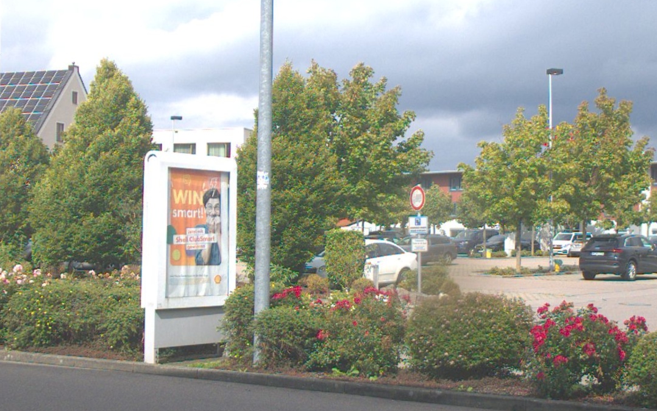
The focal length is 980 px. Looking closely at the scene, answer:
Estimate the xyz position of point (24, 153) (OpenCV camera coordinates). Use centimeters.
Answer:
(-1170, -191, 3790)

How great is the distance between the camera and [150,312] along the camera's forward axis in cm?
1298

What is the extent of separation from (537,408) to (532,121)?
31215 mm

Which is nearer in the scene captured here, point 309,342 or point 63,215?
point 309,342

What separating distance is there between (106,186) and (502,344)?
2389 centimetres

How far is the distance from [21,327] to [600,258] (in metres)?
26.0

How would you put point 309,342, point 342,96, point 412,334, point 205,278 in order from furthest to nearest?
point 342,96 > point 205,278 > point 309,342 > point 412,334

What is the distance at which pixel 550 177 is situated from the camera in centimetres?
4181

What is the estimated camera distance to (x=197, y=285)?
43.9ft

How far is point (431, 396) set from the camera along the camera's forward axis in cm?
970

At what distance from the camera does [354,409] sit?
366 inches

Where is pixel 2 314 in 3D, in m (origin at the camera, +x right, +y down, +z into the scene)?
(-4.80, 1.53, 14.45)

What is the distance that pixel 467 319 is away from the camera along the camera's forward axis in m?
10.2

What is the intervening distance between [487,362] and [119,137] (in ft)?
79.7

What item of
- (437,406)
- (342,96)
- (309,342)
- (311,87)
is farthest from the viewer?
(342,96)

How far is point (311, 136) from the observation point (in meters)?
27.2

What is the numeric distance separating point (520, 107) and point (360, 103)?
9828mm

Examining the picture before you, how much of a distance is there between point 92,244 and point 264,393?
22834 millimetres

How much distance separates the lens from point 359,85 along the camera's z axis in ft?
109

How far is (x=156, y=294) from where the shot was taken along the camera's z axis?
12.9 m

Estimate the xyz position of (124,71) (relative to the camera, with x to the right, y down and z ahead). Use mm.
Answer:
(-7028, -4383, 34018)

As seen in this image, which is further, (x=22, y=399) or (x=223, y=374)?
(x=223, y=374)

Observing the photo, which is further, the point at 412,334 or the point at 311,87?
the point at 311,87
